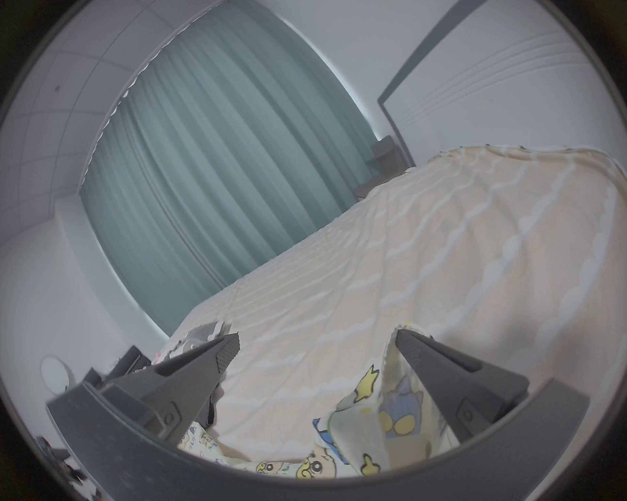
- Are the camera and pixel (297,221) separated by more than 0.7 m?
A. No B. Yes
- B
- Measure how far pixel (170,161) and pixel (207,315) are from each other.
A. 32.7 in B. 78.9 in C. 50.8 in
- C
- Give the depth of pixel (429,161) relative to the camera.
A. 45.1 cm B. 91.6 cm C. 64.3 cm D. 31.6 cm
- A
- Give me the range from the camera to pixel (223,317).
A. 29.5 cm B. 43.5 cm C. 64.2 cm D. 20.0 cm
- C
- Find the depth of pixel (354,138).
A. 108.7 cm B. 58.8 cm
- A
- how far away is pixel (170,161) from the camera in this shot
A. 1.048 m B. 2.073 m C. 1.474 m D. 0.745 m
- A
